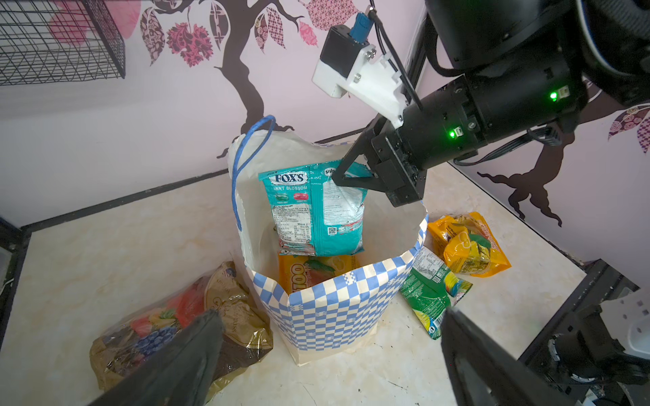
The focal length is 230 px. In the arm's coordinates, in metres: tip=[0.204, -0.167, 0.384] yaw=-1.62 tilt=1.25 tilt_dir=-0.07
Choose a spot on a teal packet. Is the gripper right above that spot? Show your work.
Teal packet: pixel (317, 210)
Going straight down, the gripper lands at: (310, 403)
Gap right in the image ≈ -0.005 m (as if seen from straight overhead; perspective puts the point's pixel right of the landing spot)
Gap up in the image ≈ 0.167 m
Image right, in the arm's axes = (cos(yaw), sin(yaw)) = (cos(-1.62), sin(-1.62)) = (-0.049, -0.999)
Image up, in the arm's axes = (-sin(yaw), cos(yaw)) = (0.999, -0.049)
Move = gap right × image right + gap up × image up = -0.005 × (-0.049, -0.999) + 0.167 × (0.999, -0.049) = (0.167, -0.003) m
Goal = tip + move = (0.204, -0.167) + (0.167, -0.003) = (0.371, -0.170) m
Length of the move = √(0.167² + (-0.003)²) = 0.167 m
Lined up (within 0.02 m)? 0.167 ≥ 0.02, so no
